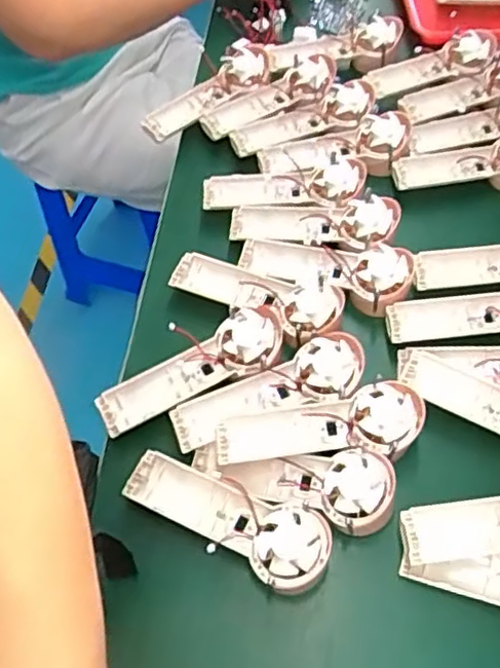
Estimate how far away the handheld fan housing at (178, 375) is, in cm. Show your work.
Opposite edges: (97, 410), (281, 325)
Real span ≈ 18.2 cm
Span in pixels = sqrt((281 - 97)^2 + (410 - 325)^2) = 203 px
Focal length ≈ 650 px
Distance = focal length * real span / span in pixels = 650 * 18.2 / 203 = 58.3 cm
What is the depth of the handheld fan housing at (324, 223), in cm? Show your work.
Opposite edges: (228, 236), (400, 220)
Real span ≈ 18.0 cm
Span in pixels = sqrt((400 - 228)^2 + (236 - 220)^2) = 173 px
Distance = focal length * real span / span in pixels = 650 * 18.0 / 173 = 67.6 cm
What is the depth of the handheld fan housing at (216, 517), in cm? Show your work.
Opposite edges: (141, 455), (325, 571)
Real span ≈ 17.2 cm
Span in pixels = sqrt((325 - 141)^2 + (571 - 455)^2) = 218 px
Distance = focal length * real span / span in pixels = 650 * 17.2 / 218 = 51.3 cm
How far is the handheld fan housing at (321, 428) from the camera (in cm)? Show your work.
Opposite edges: (218, 426), (425, 420)
Real span ≈ 17.7 cm
Span in pixels = sqrt((425 - 218)^2 + (426 - 420)^2) = 207 px
Distance = focal length * real span / span in pixels = 650 * 17.7 / 207 = 55.6 cm
